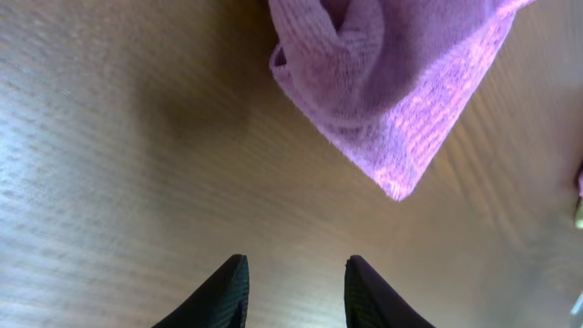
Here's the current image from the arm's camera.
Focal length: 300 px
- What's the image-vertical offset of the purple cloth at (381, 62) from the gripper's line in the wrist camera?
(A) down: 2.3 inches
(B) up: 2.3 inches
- (B) up: 2.3 inches
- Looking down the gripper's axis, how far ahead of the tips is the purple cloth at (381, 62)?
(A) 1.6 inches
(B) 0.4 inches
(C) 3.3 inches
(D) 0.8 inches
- (A) 1.6 inches
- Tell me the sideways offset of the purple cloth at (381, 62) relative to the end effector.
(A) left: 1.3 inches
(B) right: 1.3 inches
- (B) right: 1.3 inches
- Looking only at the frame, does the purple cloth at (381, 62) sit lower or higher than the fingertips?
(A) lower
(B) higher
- (B) higher
